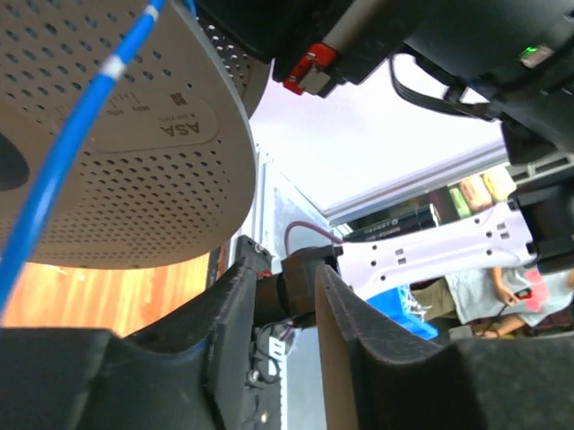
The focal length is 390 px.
**By how much, and which way, is the dark grey perforated spool seen at (x=5, y=55) off to the side of the gripper? Measure in m. Count left as positive.**
0.059

**depth from camera for the dark grey perforated spool seen at (x=5, y=55)
Measure in m.**
0.081

